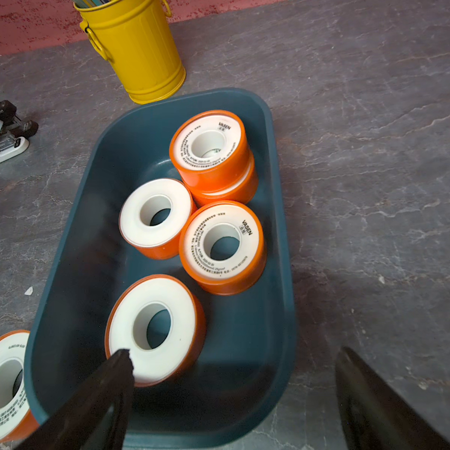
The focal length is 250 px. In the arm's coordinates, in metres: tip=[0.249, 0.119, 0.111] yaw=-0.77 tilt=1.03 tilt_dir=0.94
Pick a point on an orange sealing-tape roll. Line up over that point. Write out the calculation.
Orange sealing-tape roll: pixel (223, 219)
Going straight down, the gripper lands at: (262, 375)
Gap right in the image ≈ -0.024 m
Gap up in the image ≈ 0.106 m
Image right, in the arm's axes = (cos(yaw), sin(yaw)) = (cos(-0.77), sin(-0.77)) = (0.718, -0.696)
Image up, in the arm's axes = (-sin(yaw), cos(yaw)) = (0.696, 0.718)
Move = gap right × image right + gap up × image up = -0.024 × (0.718, -0.696) + 0.106 × (0.696, 0.718) = (0.057, 0.093) m
Target = tip + move = (0.249, 0.119) + (0.057, 0.093) = (0.306, 0.212) m
Distance to move = √(0.057² + 0.093²) = 0.109 m
Lined up before the move (within 0.02 m)? 0.109 ≥ 0.02, so no
